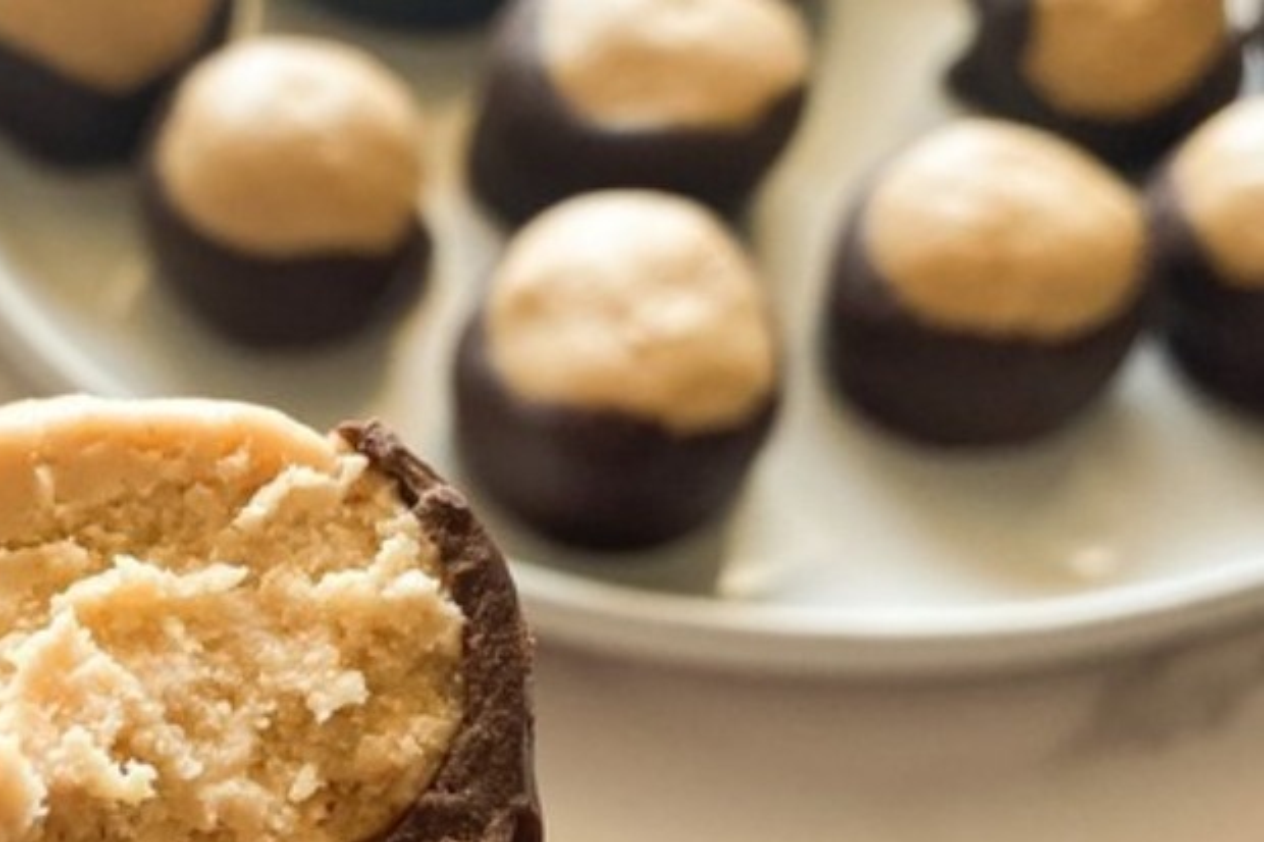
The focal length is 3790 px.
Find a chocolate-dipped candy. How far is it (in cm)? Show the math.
Position in the image: (616, 370)
Edge pixels: (571, 541), (665, 194)
Span in pixels = √((665 − 571)² + (541 − 194)²) = 360 px
Real span ≈ 3.1 cm
Depth = focal length × real span / span in pixels = 3790 × 3.1 / 360 = 32.6 cm
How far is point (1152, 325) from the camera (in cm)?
35.0
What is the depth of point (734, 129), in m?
0.349
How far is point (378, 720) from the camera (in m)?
0.220
